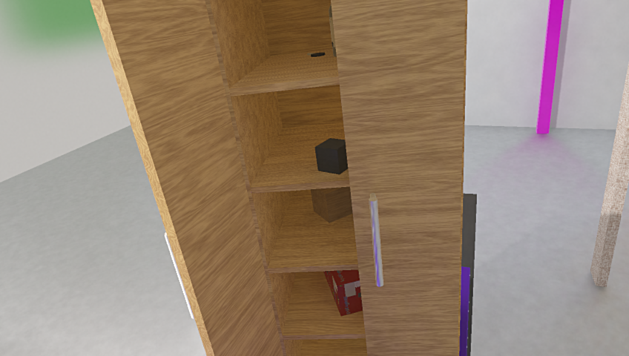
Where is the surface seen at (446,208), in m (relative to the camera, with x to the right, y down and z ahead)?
(0.175, 0.041, 0.539)

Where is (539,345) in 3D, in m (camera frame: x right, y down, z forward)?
(0.895, 0.665, 1.612)

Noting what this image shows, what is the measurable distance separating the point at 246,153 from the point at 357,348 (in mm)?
488

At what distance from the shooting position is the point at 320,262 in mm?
624

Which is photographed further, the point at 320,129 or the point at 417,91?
the point at 320,129

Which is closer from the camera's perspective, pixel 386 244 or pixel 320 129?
pixel 386 244

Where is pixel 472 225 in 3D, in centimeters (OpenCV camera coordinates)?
(44.7, 13.6, 114.9)

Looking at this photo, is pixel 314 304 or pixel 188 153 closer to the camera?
pixel 188 153

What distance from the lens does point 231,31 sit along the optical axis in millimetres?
540

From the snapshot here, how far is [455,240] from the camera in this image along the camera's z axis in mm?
558

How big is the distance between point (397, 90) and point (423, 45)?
0.187 ft

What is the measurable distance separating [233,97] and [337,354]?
557 mm

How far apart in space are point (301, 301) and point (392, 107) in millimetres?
430

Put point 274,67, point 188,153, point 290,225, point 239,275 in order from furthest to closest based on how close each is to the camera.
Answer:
point 290,225
point 274,67
point 239,275
point 188,153

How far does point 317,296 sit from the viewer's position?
76.4cm

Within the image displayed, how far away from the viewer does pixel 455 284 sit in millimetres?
589

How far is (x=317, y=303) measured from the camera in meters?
0.746

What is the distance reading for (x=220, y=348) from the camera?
1.757ft

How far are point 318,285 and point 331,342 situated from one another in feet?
0.462

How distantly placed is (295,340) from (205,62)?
0.553 m

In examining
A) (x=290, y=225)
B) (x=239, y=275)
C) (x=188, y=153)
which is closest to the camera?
(x=188, y=153)

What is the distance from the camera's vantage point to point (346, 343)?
832 millimetres

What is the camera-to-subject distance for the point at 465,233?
1.168m
